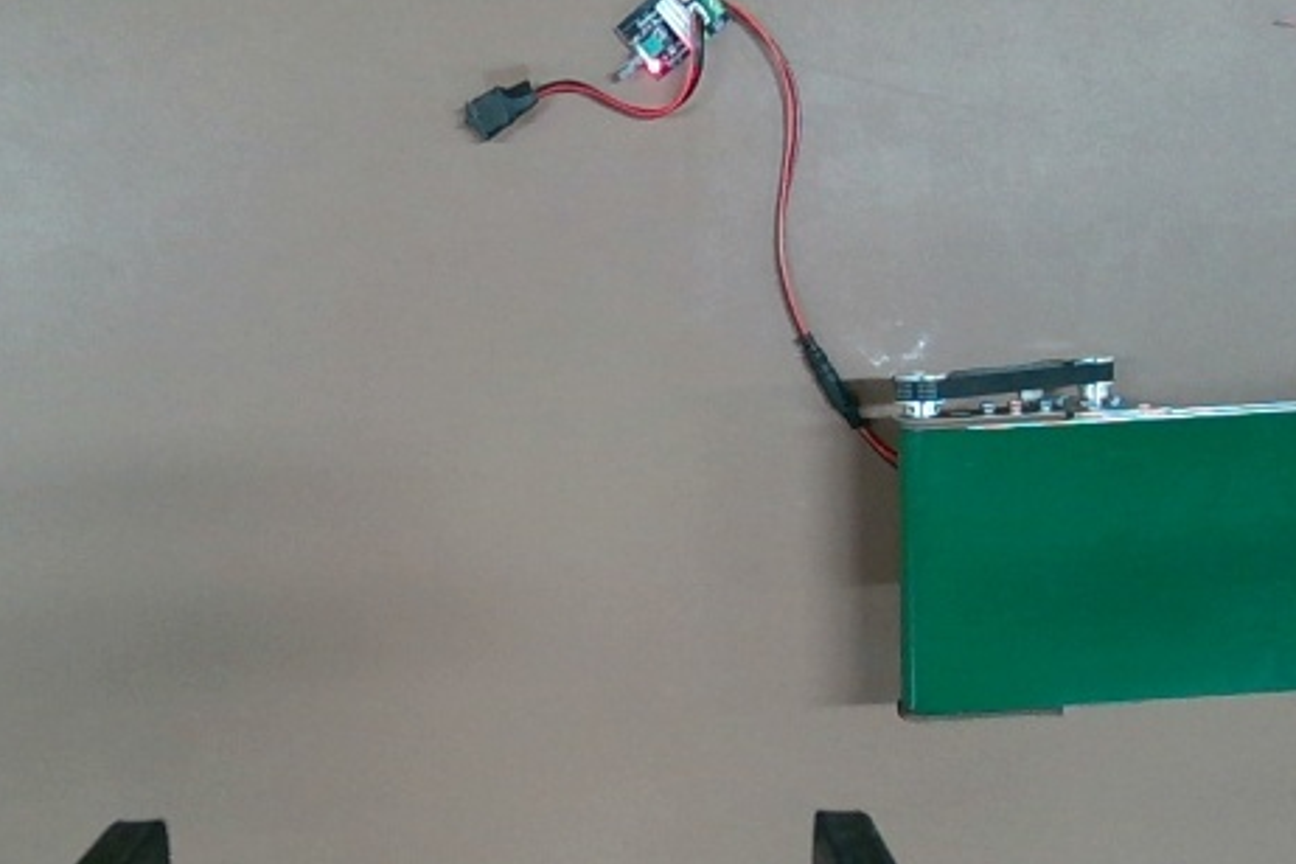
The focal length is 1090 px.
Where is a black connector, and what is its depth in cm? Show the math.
Location: (497, 108)
Endpoints: (471, 126), (532, 85)
Size in pixels = sqrt((532 - 471)^2 + (126 - 85)^2) = 73 px
Real size: about 3.8 cm
Depth = focal length * real size / size in pixels = 1090 * 3.8 / 73 = 56.7 cm
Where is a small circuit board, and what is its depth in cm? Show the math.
Location: (666, 26)
Endpoints: (643, 6), (687, 57)
Size in pixels = sqrt((687 - 643)^2 + (57 - 6)^2) = 67 px
Real size: about 3.5 cm
Depth = focal length * real size / size in pixels = 1090 * 3.5 / 67 = 56.9 cm
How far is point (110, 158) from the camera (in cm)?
58.2
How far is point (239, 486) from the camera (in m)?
0.610
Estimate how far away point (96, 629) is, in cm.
62.3
